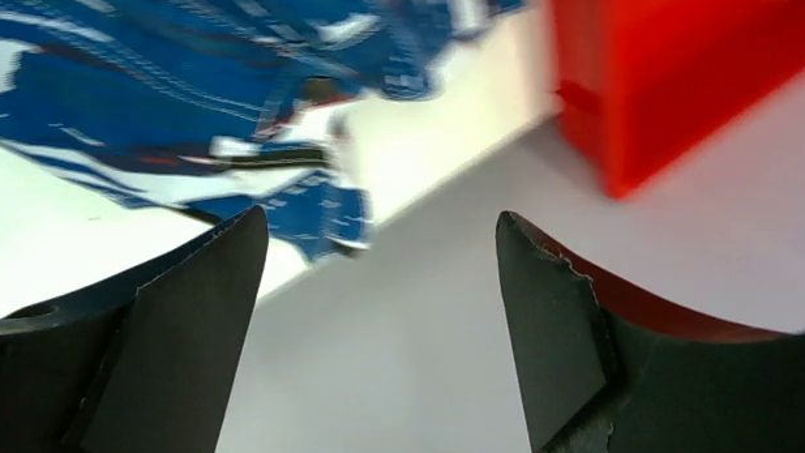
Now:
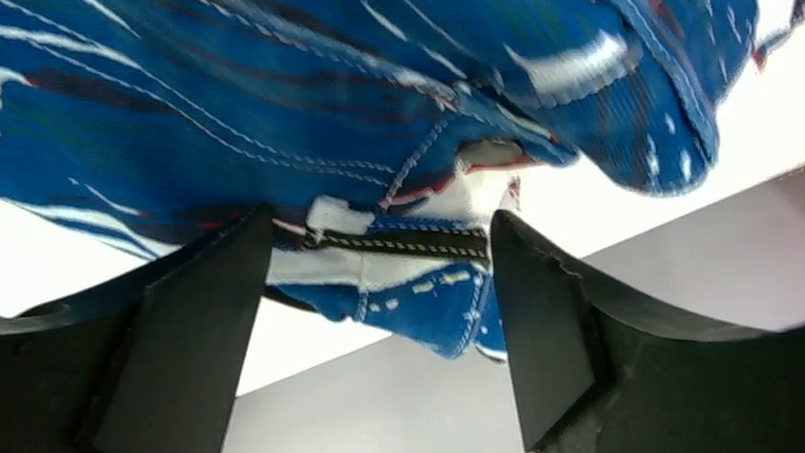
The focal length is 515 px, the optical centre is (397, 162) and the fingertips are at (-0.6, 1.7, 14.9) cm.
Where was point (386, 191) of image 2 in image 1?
[255, 124]
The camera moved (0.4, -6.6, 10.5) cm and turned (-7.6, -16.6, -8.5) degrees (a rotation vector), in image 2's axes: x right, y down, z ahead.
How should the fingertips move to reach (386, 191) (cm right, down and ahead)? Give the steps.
Match in image 1: (255, 124)
Lens distortion: small
Corrected for the turn = (255, 124) rotated by (7.6, 16.6, 8.5) degrees = (418, 47)
Parallax in y = 47 - 191 = -144 px
Pixels from centre = 47 - 162 = -115 px
Depth = (focal length * move down - pixels from centre * move ahead) / parallax = (515 * (-6.6) - (-115) * 10.5) / (-144) = (-3399 - (-1207.5)) / (-144) = -2191.5 / (-144) = 15.2 cm
Right of the camera = (x - centre x) * depth / focal length = (386 - 397) * 15.2 / 515 = -0.3 cm
Down from the camera = (y - centre y) * depth / focal length = (191 - 162) * 15.2 / 515 = 0.9 cm
Offset = (right, down, depth) - fingertips = (-0.3, 0.9, 15.2) - (-0.6, 1.7, 14.9) = (0.3, -0.8, 0.3) cm
Between the fingers? maybe
